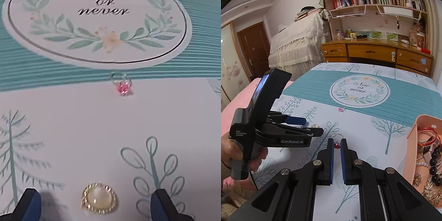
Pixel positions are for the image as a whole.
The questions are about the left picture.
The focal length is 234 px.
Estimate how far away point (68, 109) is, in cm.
15.7
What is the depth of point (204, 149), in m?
0.154
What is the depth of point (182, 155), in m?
0.150
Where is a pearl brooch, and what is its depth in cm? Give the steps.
Pixel: (99, 199)
Edge pixels: (82, 194), (118, 202)
Apparent size = sqrt((118 - 82)^2 + (202 - 194)^2) = 37 px
Real size ≈ 2.1 cm
Distance = focal length * real size / apparent size = 234 * 2.1 / 37 = 13.3 cm
